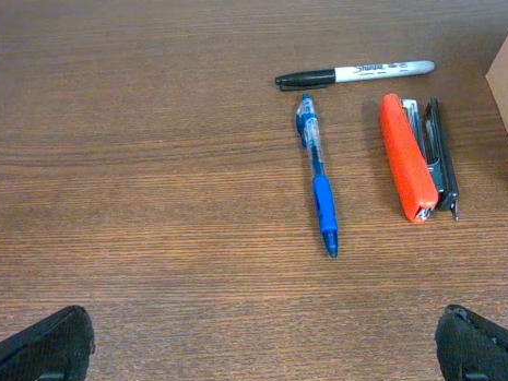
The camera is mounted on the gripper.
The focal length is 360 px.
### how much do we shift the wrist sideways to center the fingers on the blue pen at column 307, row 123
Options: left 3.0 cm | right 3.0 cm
right 3.0 cm

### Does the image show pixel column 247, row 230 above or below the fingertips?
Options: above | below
above

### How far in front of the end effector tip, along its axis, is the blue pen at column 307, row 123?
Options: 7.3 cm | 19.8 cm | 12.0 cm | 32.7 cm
19.8 cm

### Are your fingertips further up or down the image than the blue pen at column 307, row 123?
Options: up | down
down

